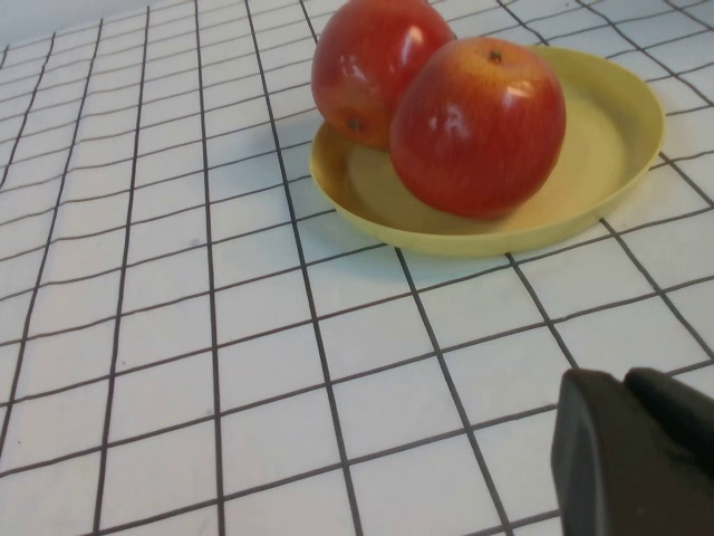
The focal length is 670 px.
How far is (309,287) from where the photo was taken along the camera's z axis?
329 mm

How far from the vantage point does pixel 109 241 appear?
15.36 inches

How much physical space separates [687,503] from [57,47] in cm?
68.7

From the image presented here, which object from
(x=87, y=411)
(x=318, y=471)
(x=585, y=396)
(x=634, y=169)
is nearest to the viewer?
(x=585, y=396)

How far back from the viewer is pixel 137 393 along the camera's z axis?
30.1cm

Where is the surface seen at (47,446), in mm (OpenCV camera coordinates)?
(-130, 72, 290)

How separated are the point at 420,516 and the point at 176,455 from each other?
10.2cm

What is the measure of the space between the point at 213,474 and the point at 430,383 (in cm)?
9.2

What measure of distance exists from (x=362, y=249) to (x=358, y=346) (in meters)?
0.06

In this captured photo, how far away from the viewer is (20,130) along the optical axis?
522 millimetres

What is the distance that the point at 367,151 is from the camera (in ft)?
1.31

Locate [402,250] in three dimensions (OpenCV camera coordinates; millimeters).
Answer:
(25, -13, 335)

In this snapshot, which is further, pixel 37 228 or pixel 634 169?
pixel 37 228

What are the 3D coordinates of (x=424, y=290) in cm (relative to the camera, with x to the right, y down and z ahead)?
(3.3, 0.6, 31.2)

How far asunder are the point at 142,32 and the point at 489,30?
32.0 cm

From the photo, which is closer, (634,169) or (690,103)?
(634,169)

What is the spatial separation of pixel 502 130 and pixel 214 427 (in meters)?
0.17

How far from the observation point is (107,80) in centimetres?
55.6

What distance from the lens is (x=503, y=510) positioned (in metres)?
0.23

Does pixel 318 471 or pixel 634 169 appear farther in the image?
pixel 634 169

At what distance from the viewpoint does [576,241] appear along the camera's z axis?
0.32 meters

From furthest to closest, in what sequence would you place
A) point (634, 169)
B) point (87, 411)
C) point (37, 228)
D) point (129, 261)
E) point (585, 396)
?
point (37, 228)
point (129, 261)
point (634, 169)
point (87, 411)
point (585, 396)

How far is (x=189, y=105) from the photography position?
495 millimetres
